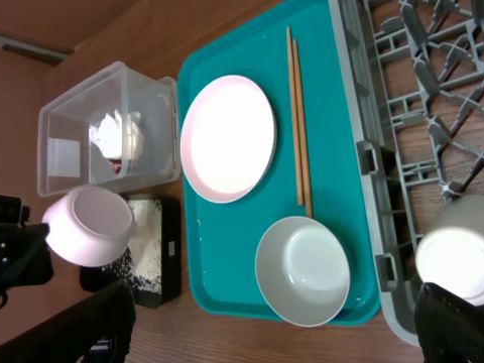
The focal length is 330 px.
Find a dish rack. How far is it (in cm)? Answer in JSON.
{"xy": [483, 129], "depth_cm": 30.5}
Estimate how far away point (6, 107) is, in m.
0.876
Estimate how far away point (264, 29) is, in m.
0.468
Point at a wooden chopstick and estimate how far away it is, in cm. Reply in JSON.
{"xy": [290, 54], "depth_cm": 43.3}
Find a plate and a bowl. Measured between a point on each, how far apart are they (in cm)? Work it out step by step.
Plate: pixel (228, 137), depth: about 49.3 cm
Bowl: pixel (301, 261), depth: about 40.7 cm
Difference across the image: about 19.5 cm
Depth difference = 49.3 - 40.7 = 8.6 cm
Straight-line distance = sqrt(difference across the image^2 + depth difference^2) = sqrt(19.5^2 + 8.6^2) = 21.3 cm
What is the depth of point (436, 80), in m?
0.308
